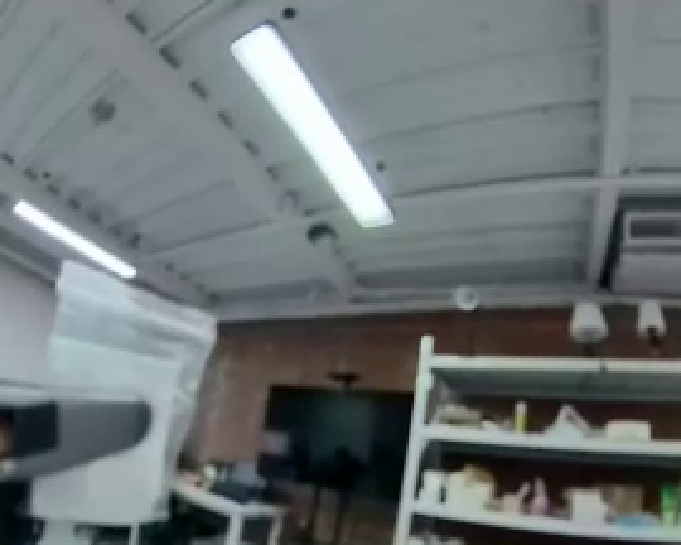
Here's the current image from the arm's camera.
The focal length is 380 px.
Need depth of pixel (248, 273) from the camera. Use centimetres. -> Roughly 398 centimetres
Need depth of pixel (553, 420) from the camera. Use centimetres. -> Roughly 220 centimetres
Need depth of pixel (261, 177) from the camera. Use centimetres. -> Roughly 255 centimetres
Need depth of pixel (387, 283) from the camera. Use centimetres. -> Roughly 358 centimetres
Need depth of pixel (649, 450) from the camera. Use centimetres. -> Roughly 139 centimetres
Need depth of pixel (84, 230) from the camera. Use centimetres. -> Roughly 332 centimetres
